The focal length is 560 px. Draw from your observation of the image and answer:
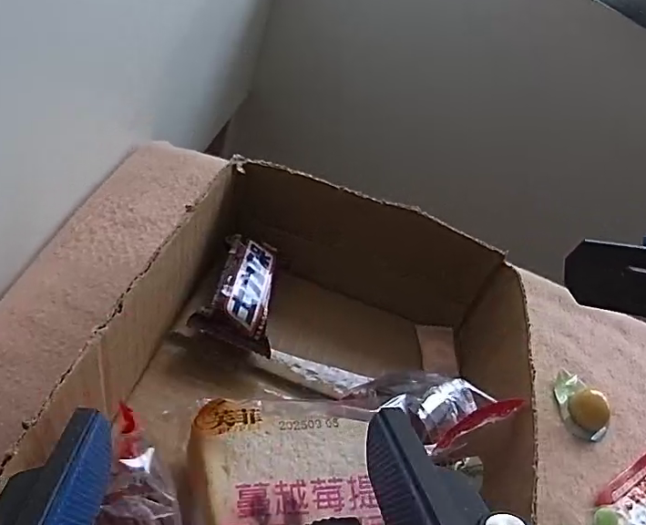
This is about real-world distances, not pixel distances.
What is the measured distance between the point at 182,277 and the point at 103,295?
0.05m

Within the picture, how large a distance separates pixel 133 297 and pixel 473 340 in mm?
186

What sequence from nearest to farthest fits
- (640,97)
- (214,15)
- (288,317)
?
(288,317) < (214,15) < (640,97)

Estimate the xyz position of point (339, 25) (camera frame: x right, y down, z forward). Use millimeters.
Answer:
(30, -320, 715)

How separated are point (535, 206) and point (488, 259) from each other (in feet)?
1.92

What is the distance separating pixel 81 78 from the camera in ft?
0.91

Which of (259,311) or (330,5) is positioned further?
(330,5)

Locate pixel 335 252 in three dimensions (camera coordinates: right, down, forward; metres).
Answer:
(0.007, -0.005, 0.314)

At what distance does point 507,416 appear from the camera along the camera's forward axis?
0.733 feet

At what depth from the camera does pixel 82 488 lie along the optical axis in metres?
0.09

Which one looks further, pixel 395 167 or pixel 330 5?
pixel 395 167

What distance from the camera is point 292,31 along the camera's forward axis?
0.73m

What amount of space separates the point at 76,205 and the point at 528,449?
0.29m

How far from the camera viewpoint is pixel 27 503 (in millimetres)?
75

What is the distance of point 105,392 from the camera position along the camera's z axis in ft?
0.65

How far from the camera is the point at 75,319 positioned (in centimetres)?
25.8

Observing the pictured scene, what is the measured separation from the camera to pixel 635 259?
5.32 inches
